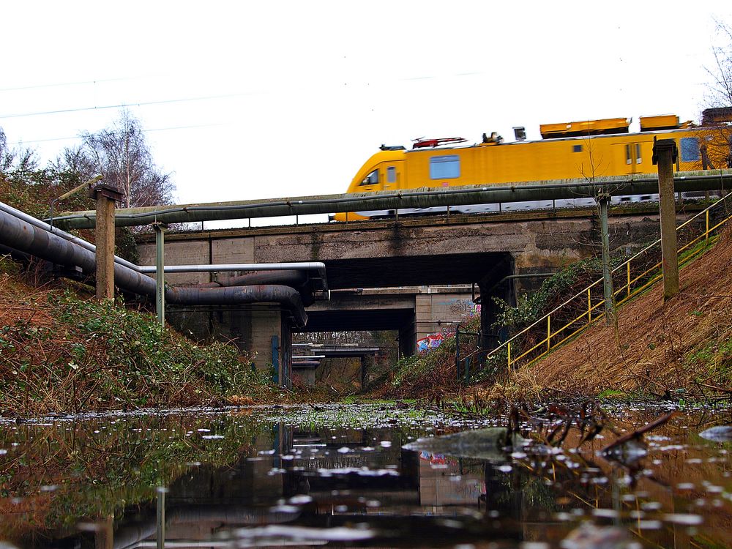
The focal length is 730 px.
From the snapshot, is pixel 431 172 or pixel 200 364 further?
pixel 431 172

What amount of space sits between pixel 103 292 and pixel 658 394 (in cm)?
1029

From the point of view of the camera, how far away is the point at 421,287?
3391cm

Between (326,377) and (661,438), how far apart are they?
64861mm

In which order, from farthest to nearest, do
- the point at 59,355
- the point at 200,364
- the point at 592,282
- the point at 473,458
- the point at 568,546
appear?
the point at 592,282 → the point at 200,364 → the point at 59,355 → the point at 473,458 → the point at 568,546

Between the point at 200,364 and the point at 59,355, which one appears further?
the point at 200,364

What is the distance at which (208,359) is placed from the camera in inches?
549

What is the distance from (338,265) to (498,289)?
17.3 ft

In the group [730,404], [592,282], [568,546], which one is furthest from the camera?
[592,282]

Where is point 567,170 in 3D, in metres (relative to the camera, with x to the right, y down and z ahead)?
(6.30, -3.24, 22.97)

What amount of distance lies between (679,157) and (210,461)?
23001 millimetres

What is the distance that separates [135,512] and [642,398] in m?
7.41

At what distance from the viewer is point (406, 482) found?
2.93m

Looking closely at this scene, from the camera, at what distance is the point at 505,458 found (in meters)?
3.57

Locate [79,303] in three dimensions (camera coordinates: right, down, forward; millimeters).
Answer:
(-4735, 478, 12141)

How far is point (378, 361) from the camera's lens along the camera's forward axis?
65375 millimetres

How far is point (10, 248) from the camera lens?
49.6ft

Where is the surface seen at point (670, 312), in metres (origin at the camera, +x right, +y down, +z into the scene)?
(5.50, 0.68, 13.29)

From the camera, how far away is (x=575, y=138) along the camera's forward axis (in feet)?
76.1

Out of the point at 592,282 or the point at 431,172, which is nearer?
the point at 592,282

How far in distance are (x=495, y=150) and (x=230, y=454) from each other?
20303mm

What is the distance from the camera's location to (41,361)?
905cm

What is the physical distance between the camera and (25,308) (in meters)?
10.7
